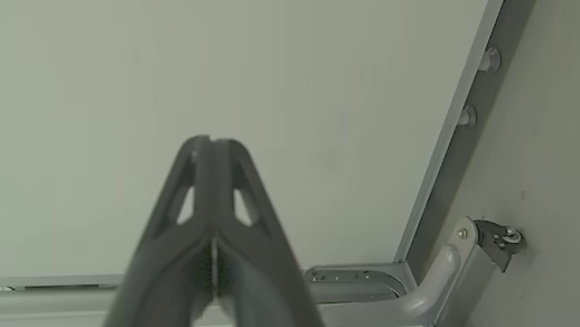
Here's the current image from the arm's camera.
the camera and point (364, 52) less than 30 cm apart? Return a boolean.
False
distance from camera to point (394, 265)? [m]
0.966 m
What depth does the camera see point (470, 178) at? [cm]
88.2 cm
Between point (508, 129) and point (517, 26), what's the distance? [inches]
5.4 in
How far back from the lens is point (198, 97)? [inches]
27.3 in
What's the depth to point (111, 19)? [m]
0.599 m
